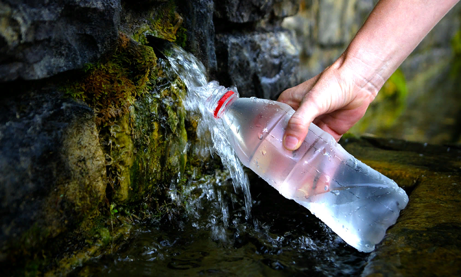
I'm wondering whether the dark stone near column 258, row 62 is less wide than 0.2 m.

Yes

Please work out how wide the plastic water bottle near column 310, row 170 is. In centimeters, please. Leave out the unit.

7.3

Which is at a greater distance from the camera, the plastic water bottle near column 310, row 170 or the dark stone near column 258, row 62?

dark stone

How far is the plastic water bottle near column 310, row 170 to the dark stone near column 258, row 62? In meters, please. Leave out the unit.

0.207

